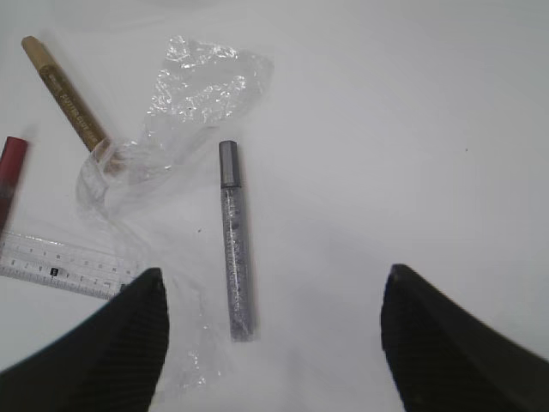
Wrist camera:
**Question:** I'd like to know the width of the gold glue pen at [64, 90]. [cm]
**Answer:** 1.6 cm

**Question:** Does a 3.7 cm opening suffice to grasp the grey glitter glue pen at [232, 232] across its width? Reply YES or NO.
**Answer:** YES

